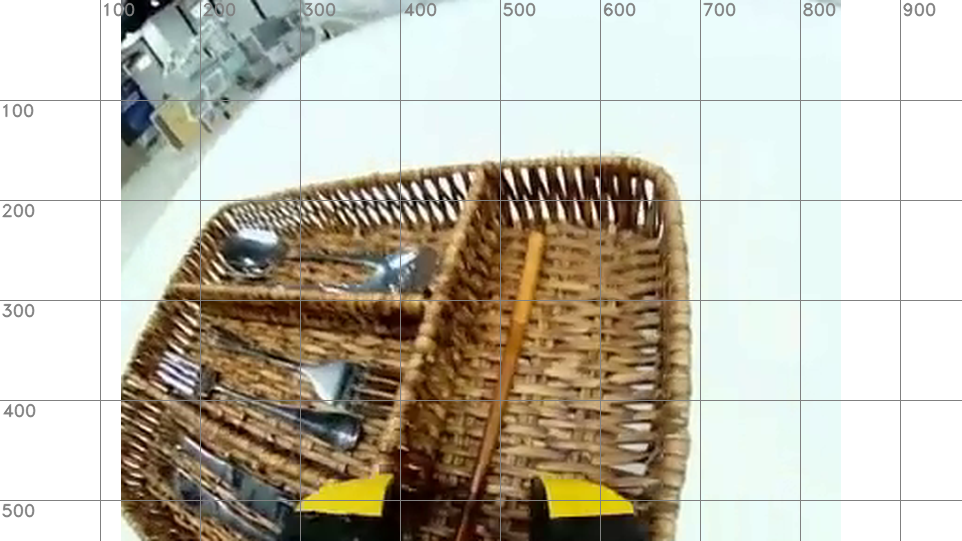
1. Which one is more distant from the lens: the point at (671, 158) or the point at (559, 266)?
the point at (671, 158)
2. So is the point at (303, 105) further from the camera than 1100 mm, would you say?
no
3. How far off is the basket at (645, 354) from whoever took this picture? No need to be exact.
166 mm
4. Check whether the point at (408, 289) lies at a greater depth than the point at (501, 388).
yes
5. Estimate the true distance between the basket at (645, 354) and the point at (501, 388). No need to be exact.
68 mm
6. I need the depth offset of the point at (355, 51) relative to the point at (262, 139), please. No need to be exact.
154 mm
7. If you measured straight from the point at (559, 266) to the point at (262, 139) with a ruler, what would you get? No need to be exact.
529 mm
